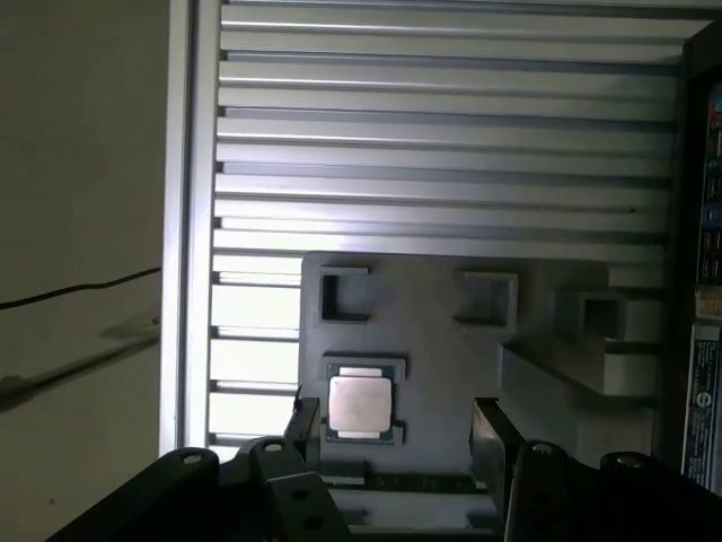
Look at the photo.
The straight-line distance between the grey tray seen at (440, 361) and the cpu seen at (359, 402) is 6.4 centimeters.
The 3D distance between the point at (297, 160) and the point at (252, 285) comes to 9.4 centimeters.
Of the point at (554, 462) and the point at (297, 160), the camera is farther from the point at (297, 160).
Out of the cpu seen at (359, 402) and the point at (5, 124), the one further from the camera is the point at (5, 124).
